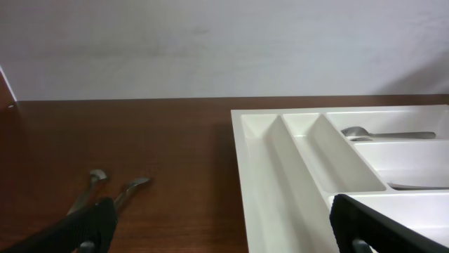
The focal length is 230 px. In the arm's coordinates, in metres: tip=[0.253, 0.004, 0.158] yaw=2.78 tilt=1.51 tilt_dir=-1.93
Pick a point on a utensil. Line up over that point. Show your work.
Utensil: pixel (99, 176)
Where the gripper would land: below the picture
Error right in the picture ≈ -0.197 m
Error up in the picture ≈ 0.200 m
Picture right, in the arm's axes = (cos(yaw), sin(yaw)) = (cos(2.78), sin(2.78)) = (-0.935, 0.354)
Picture up, in the arm's axes = (-sin(yaw), cos(yaw)) = (-0.354, -0.935)
Move = error right · picture right + error up · picture up = -0.197 · (-0.935, 0.354) + 0.200 · (-0.354, -0.935) = (0.113, -0.257) m
New position = tip + move = (0.253, 0.004) + (0.113, -0.257) = (0.366, -0.253) m
Distance to move = √(0.113² + (-0.257)²) = 0.281 m
Lined up to begin with (within 0.02 m)? 0.281 ≥ 0.02, so no
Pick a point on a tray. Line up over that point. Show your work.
Tray: pixel (303, 165)
Where the gripper would land: below the picture
Error right in the picture ≈ 0.106 m
Error up in the picture ≈ 0.178 m
Picture right, in the arm's axes = (cos(yaw), sin(yaw)) = (cos(2.78), sin(2.78)) = (-0.935, 0.354)
Picture up, in the arm's axes = (-sin(yaw), cos(yaw)) = (-0.354, -0.935)
Move = error right · picture right + error up · picture up = 0.106 · (-0.935, 0.354) + 0.178 · (-0.354, -0.935) = (-0.162, -0.129) m
New position = tip + move = (0.253, 0.004) + (-0.162, -0.129) = (0.091, -0.125) m
Distance to move = √((-0.162)² + (-0.129)²) = 0.207 m
Lined up to begin with (within 0.02 m)? 0.207 ≥ 0.02, so no
